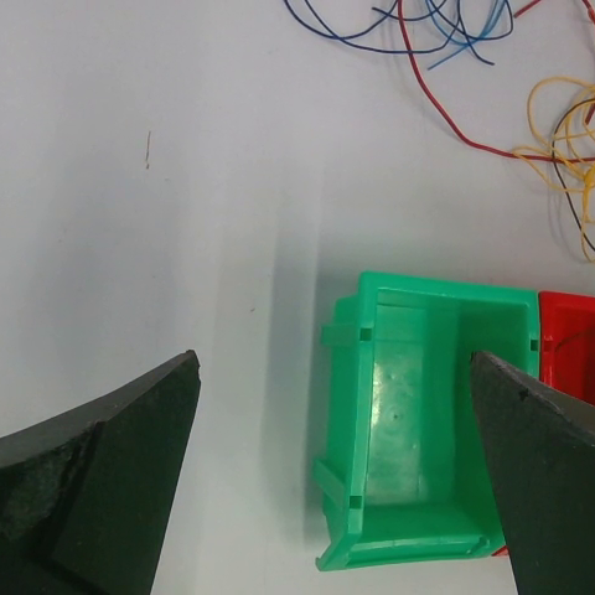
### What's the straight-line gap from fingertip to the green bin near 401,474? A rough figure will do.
About 227mm.

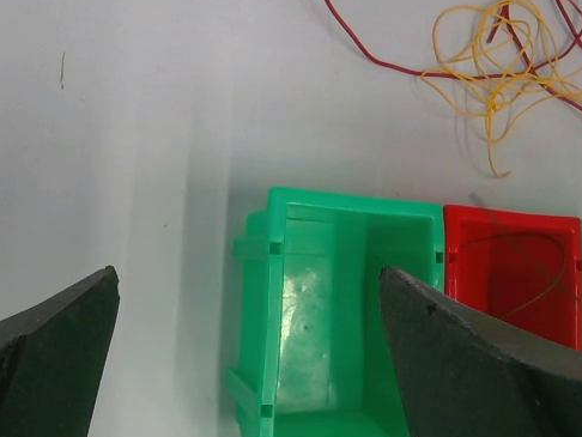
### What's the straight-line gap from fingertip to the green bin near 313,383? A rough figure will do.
About 226mm.

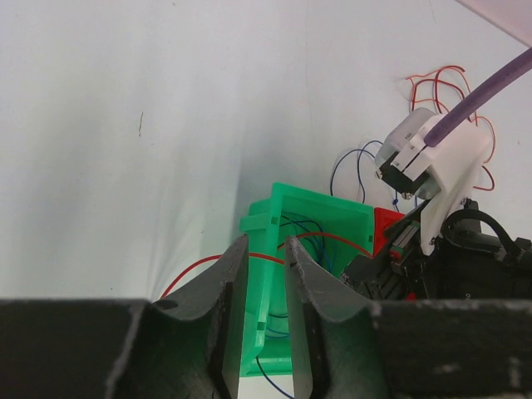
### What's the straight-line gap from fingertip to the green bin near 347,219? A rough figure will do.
About 223mm.

